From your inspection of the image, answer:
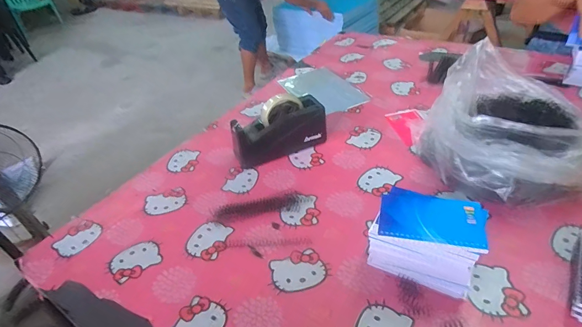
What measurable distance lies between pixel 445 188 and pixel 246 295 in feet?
1.319

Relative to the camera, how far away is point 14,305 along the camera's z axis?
5.219 ft

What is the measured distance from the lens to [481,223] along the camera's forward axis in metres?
0.463

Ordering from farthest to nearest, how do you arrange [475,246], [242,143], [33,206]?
[33,206] → [242,143] → [475,246]

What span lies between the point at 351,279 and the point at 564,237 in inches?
13.25

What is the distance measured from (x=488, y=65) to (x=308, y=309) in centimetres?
58.5

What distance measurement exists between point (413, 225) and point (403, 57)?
817 millimetres

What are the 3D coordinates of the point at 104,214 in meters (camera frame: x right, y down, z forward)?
(-0.366, 0.100, 0.696)

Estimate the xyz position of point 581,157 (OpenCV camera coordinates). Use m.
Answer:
(0.448, -0.009, 0.548)

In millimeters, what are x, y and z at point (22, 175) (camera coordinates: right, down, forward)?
(-1012, 47, 1338)

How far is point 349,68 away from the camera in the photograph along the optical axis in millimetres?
1138

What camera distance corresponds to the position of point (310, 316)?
0.489m

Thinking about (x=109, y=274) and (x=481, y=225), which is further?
(x=109, y=274)

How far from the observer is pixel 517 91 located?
27.22 inches

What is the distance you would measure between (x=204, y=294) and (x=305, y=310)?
15.4 centimetres

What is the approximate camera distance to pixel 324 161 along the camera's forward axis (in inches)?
30.12

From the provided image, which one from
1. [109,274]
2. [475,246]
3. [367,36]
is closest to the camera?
[475,246]

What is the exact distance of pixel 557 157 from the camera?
1.800ft

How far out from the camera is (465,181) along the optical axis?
24.30 inches

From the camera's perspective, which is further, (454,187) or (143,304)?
(454,187)

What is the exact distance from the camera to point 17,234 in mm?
1852

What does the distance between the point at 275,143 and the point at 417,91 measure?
0.451 meters

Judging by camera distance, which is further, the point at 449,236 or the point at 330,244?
the point at 330,244
